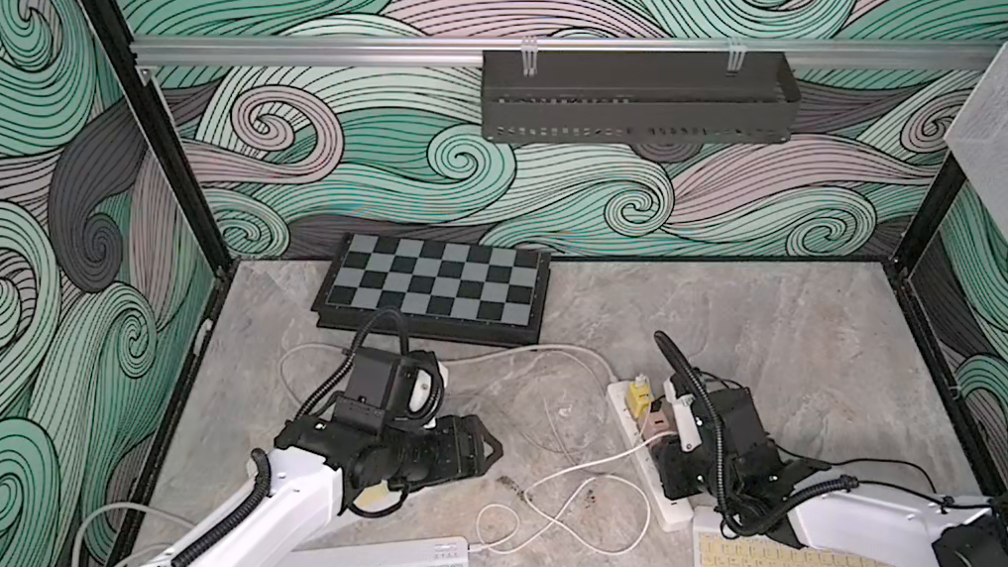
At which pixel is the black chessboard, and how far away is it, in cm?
(440, 284), 115.7 cm
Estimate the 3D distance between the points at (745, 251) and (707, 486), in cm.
60.5
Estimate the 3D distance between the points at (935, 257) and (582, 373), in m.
0.635
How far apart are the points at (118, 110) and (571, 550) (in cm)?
85.1
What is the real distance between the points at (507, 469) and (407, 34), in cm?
60.7
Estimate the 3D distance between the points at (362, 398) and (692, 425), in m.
0.335
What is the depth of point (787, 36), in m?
0.973
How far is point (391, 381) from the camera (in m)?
0.683
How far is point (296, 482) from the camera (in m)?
0.558
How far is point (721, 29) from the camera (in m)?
0.970
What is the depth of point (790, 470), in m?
0.699
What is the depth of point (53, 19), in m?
0.856
